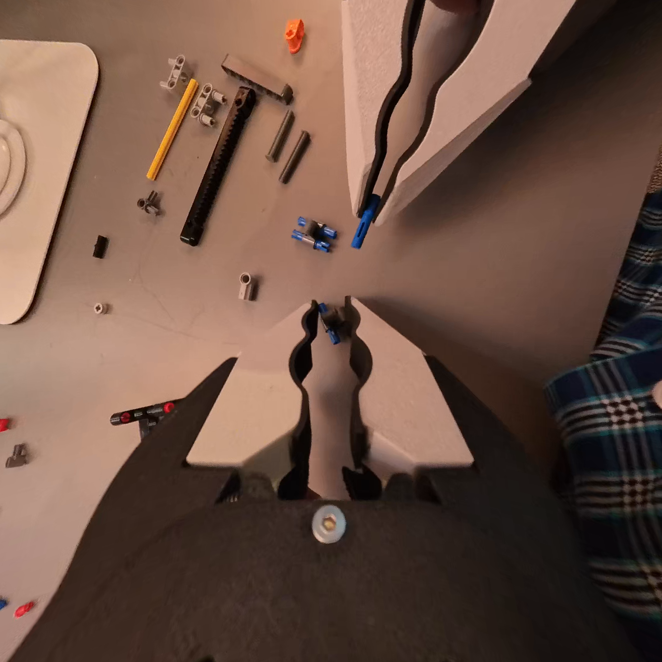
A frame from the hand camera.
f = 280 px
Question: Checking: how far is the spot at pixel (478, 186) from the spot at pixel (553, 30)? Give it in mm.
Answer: 68 mm

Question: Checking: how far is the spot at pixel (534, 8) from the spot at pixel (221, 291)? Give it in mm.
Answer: 170 mm

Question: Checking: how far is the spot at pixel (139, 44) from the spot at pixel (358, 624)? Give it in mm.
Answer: 333 mm

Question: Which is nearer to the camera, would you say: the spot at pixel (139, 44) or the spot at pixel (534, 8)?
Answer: The spot at pixel (534, 8)

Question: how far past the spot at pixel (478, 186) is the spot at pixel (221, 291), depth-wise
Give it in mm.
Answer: 34 mm

